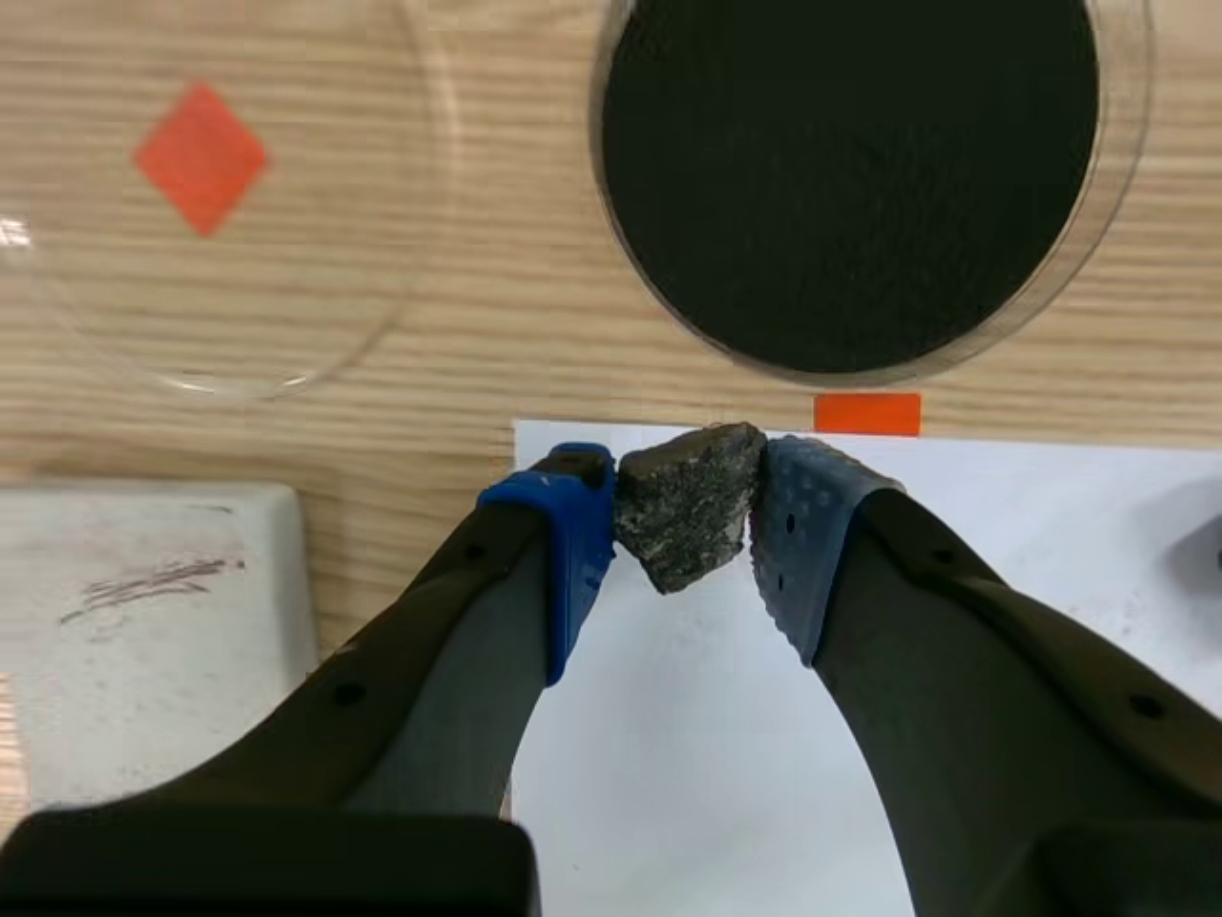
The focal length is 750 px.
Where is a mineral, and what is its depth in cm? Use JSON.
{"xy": [688, 505], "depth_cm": 14.0}
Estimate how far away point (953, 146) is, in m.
0.128
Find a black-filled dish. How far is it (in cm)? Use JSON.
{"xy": [1119, 170], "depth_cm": 13.1}
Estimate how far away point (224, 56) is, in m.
0.134
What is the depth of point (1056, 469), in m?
0.143
